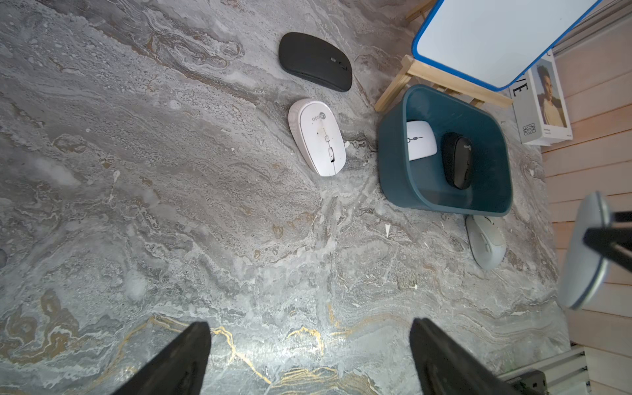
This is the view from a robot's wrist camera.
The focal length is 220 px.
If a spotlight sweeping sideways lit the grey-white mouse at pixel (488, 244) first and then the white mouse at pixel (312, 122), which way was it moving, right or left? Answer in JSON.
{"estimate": "left"}
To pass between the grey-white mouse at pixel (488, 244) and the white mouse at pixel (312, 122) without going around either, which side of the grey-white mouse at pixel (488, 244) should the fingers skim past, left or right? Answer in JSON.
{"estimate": "left"}
